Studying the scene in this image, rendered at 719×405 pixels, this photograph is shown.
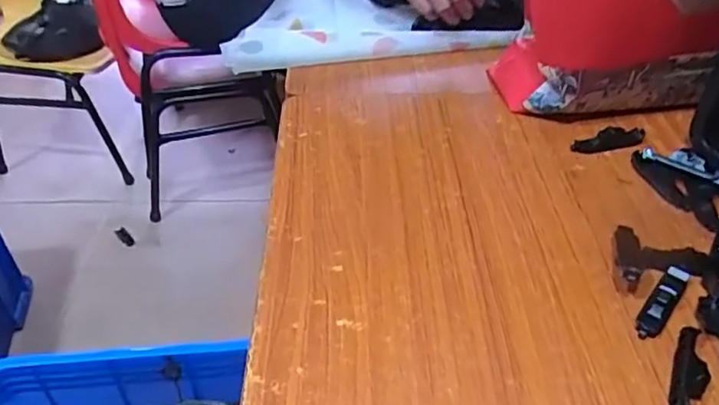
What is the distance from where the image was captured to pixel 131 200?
4.698 feet

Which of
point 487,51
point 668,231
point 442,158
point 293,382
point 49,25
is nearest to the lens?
point 293,382

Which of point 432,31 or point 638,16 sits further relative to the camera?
point 432,31

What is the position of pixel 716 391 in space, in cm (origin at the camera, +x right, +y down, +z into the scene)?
(24.5, 13.0, 41.3)

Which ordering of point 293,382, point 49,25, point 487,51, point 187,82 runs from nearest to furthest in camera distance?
point 293,382
point 487,51
point 187,82
point 49,25

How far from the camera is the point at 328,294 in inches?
18.80

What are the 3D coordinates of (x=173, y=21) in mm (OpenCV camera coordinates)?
(-359, -350, 1162)

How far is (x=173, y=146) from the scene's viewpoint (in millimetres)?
1410

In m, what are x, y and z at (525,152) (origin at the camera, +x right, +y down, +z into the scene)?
(0.171, -0.052, 0.619)

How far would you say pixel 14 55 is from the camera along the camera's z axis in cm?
130.3

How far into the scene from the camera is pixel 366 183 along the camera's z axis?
578mm

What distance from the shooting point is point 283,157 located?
609 mm

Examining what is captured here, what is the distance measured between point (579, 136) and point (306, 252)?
0.322 m

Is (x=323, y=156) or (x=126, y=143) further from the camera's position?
(x=126, y=143)

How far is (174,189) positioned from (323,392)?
111.4cm

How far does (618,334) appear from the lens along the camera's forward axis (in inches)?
17.82

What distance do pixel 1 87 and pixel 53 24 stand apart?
0.181 meters

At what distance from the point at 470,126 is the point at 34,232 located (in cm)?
110.3

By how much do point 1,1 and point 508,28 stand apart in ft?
3.856

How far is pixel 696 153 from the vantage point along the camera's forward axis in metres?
0.585

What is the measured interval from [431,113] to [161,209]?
917mm

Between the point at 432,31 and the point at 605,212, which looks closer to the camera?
the point at 605,212

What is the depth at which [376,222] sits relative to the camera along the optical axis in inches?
21.16
